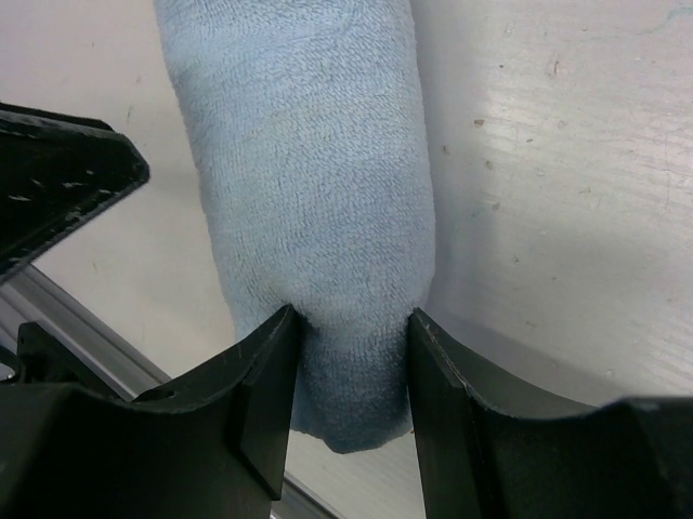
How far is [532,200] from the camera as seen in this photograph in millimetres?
147

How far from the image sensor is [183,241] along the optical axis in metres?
0.246

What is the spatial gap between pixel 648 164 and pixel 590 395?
0.076 meters

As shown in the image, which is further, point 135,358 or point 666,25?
point 135,358

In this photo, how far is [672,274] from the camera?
12.8cm

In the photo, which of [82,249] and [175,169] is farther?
[82,249]

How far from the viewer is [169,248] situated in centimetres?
25.3

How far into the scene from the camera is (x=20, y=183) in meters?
0.092

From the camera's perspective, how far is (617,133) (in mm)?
133

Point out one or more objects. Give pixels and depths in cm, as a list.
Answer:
- blue towel (309,184): 12.4 cm

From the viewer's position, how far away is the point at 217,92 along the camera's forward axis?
0.126 meters

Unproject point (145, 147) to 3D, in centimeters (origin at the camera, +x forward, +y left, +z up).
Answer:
(25.8, 12.8, 7.2)

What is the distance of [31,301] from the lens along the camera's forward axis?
0.358 meters

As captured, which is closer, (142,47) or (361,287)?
(361,287)

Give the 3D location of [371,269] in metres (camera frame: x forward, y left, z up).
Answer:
(0.126, -0.005, -0.001)

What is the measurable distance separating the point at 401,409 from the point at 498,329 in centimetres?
4.8

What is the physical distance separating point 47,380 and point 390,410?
1.102 ft

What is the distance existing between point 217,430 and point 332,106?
93 millimetres
